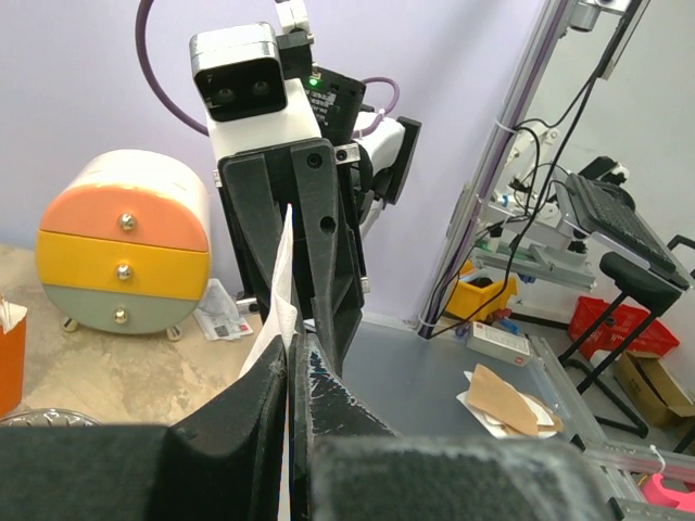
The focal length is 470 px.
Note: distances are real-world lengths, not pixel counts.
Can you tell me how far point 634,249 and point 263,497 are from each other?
66.4cm

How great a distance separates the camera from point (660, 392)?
250.2cm

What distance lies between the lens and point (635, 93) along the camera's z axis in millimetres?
2334

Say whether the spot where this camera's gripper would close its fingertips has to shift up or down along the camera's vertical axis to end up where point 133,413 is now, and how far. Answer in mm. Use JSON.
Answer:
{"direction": "down", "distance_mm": 172}

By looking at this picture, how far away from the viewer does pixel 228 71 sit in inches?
8.44

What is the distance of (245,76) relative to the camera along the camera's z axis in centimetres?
22.0

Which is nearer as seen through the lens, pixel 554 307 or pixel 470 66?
pixel 470 66

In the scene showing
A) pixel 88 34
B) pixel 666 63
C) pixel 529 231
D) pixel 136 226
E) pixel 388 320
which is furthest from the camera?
pixel 666 63

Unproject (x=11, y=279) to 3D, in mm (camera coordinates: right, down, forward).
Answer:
(-561, 31, 741)

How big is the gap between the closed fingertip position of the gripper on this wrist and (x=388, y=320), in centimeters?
80.1

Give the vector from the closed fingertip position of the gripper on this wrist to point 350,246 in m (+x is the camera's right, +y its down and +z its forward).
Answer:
(0.017, -0.034, 0.101)

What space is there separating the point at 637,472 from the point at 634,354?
7.356ft

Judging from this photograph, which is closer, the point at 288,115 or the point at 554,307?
the point at 288,115

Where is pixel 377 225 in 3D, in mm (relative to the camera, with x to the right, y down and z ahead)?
(53, -65, 864)

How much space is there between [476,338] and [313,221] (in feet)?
2.495

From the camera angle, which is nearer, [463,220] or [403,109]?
[403,109]

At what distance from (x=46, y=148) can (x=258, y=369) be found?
882 millimetres

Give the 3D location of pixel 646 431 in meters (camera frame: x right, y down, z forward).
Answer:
(1.428, 0.818, 2.286)

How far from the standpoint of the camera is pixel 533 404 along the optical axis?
0.782m

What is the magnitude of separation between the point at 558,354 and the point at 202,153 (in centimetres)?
245.9

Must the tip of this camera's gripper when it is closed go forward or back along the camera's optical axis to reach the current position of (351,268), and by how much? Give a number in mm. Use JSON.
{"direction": "forward", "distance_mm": 104}

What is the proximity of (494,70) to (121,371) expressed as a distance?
2.381 feet

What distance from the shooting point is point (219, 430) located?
77 mm

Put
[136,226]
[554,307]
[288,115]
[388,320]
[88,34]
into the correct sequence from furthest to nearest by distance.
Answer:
[554,307] → [388,320] → [88,34] → [136,226] → [288,115]

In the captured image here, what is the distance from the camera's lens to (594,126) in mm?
2394

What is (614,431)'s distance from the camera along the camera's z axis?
2256mm

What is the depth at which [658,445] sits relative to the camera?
2.225m
